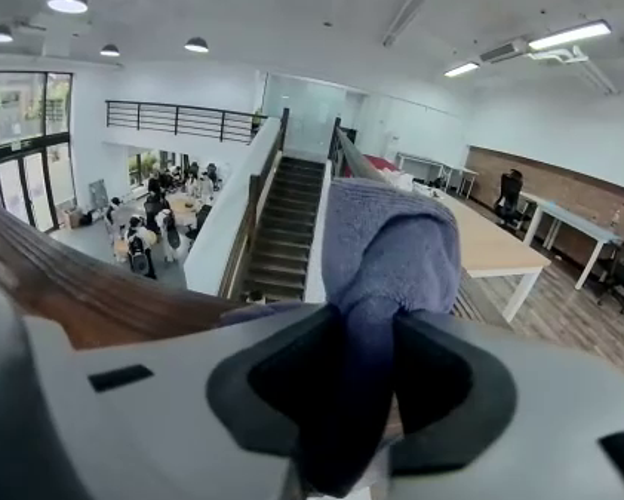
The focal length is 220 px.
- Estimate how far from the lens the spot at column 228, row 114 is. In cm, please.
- 586.3 cm
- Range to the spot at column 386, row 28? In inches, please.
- 134.5 in
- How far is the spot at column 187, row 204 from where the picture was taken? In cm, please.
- 780.4 cm
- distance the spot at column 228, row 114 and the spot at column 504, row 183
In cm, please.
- 720.9 cm
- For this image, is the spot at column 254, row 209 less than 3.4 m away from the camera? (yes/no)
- No
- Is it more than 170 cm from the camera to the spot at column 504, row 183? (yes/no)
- Yes
